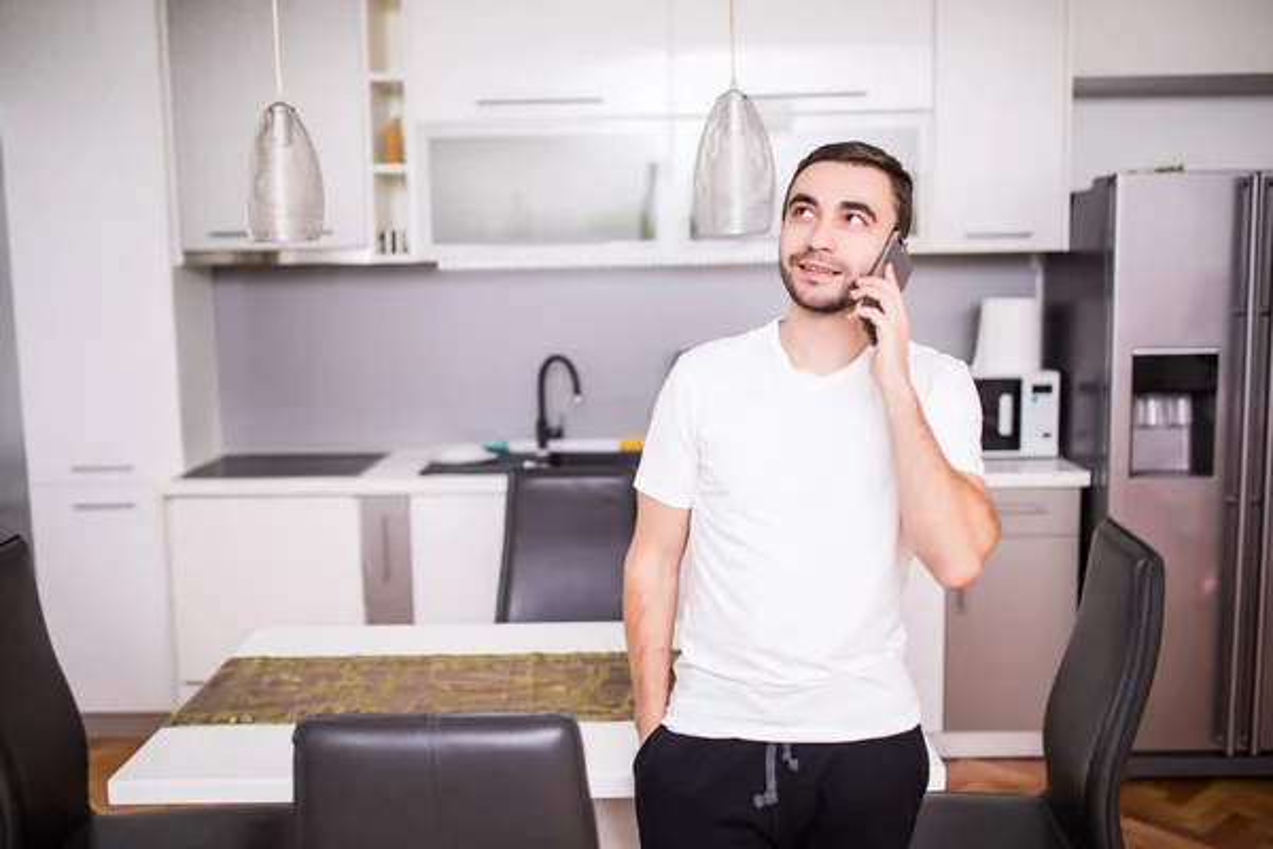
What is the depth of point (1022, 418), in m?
3.529
